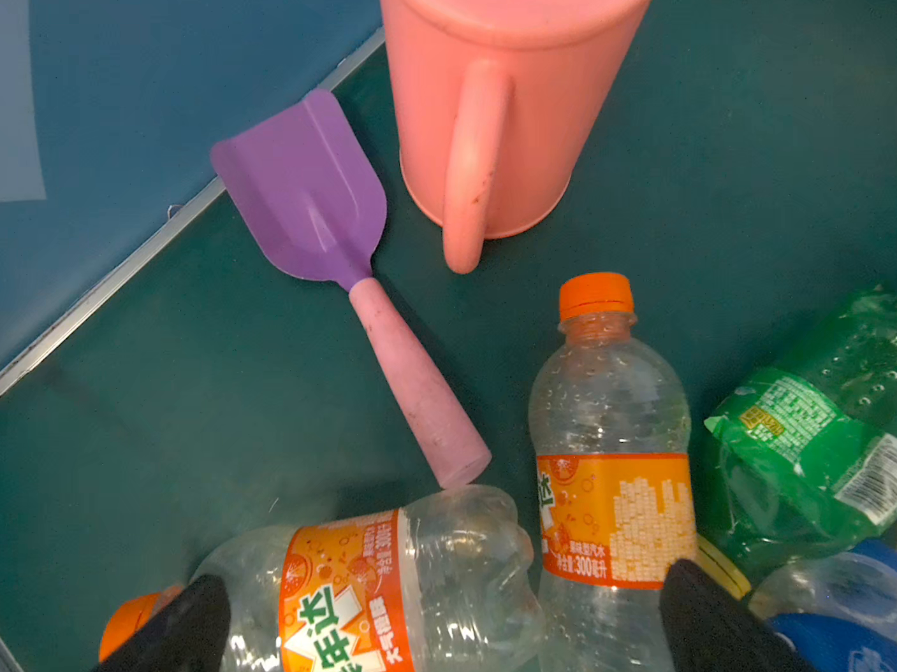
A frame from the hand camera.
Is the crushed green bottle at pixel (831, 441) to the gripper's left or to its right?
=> right
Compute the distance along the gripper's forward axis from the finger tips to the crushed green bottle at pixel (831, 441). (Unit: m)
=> 0.078 metres
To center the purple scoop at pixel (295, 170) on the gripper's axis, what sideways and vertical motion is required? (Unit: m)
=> left: 0.073 metres / up: 0.063 metres
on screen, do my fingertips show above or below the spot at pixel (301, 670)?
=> above
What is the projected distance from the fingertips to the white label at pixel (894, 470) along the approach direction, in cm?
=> 6.2 centimetres
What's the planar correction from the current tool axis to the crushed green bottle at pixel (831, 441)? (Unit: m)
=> right: 0.162 metres / down: 0.023 metres
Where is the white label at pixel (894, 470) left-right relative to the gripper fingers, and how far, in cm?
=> right: 17.5 centimetres
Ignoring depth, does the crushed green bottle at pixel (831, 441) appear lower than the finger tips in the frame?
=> no
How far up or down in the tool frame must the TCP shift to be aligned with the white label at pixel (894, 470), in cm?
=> down: 2.4 centimetres
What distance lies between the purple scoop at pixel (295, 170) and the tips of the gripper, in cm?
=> 20.6 centimetres
